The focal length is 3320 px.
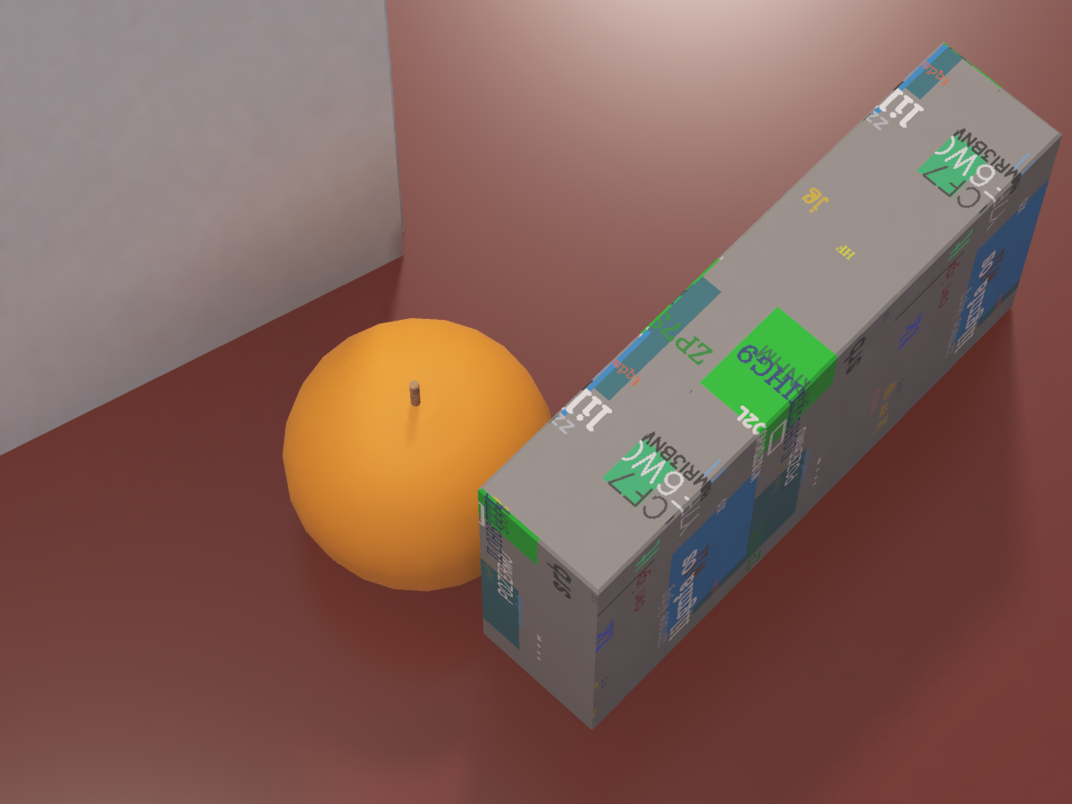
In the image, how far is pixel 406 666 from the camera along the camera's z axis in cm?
87.3

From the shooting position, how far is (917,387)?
35.15 inches

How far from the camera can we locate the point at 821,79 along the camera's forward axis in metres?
0.948

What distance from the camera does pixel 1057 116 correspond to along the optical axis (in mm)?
943

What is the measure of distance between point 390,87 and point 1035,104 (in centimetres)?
20.1

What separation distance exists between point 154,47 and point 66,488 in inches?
6.71

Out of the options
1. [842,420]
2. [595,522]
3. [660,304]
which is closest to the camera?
[595,522]

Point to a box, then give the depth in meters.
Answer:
[761,385], 0.799 meters

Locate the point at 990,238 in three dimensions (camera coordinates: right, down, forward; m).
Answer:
(0.115, -0.041, 0.844)

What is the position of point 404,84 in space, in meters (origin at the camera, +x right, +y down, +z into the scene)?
(-0.038, -0.091, 0.947)

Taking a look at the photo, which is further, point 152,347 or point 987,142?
point 152,347

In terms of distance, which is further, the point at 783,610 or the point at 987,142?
the point at 783,610

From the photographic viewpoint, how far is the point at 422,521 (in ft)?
2.730

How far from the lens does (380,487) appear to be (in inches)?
32.70

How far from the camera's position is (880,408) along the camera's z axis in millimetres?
875

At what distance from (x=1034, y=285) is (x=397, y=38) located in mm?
194

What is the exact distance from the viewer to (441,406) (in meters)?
0.834

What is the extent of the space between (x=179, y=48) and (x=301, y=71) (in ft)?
0.151
